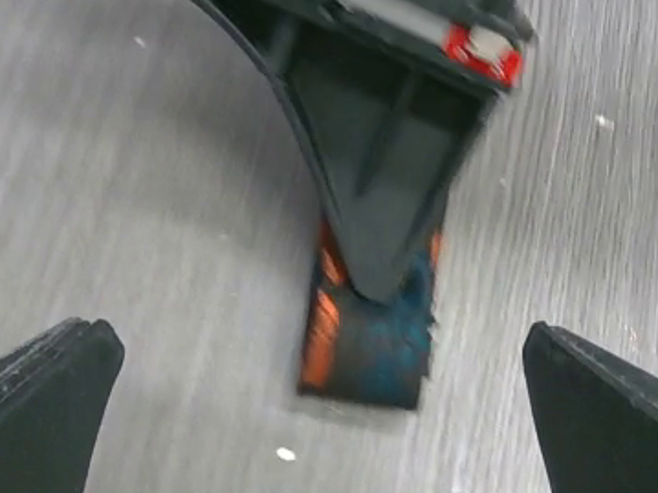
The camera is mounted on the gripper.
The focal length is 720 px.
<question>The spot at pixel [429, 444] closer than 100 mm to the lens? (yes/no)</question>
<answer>No</answer>
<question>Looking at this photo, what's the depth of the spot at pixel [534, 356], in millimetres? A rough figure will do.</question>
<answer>147 mm</answer>
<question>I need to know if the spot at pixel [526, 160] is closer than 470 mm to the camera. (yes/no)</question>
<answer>Yes</answer>
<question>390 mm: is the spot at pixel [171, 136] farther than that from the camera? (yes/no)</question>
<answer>No</answer>
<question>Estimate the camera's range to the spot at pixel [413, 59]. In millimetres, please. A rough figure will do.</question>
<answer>190 mm</answer>
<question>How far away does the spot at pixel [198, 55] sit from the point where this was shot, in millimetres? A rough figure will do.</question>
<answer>293 mm</answer>
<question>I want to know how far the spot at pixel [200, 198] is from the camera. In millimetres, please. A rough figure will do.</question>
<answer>273 mm</answer>
